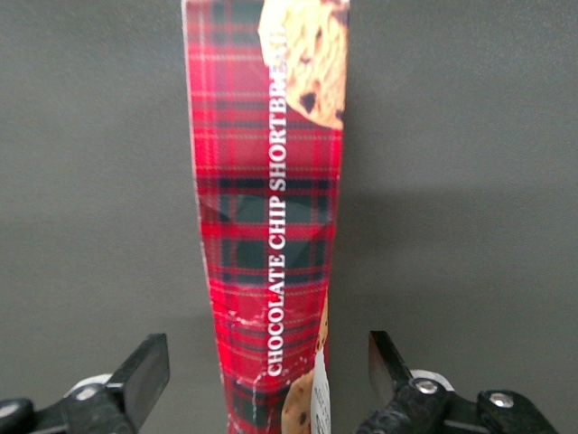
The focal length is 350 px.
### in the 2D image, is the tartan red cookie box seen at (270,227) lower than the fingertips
Nope

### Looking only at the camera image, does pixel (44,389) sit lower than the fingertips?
Yep

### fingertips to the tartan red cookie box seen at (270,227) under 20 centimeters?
Yep

